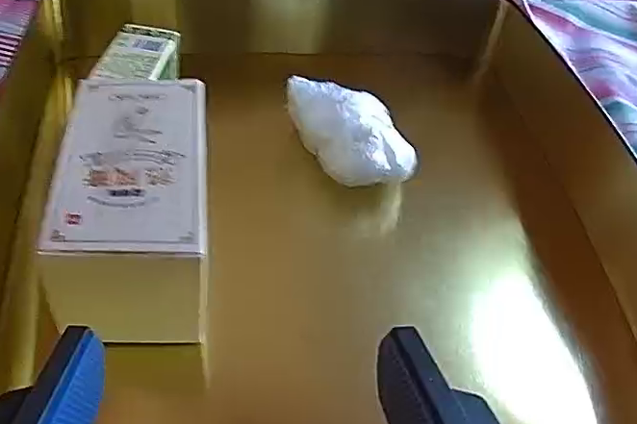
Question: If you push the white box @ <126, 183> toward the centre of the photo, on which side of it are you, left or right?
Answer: Left.

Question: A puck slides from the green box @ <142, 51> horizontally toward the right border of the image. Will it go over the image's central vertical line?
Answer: Yes.

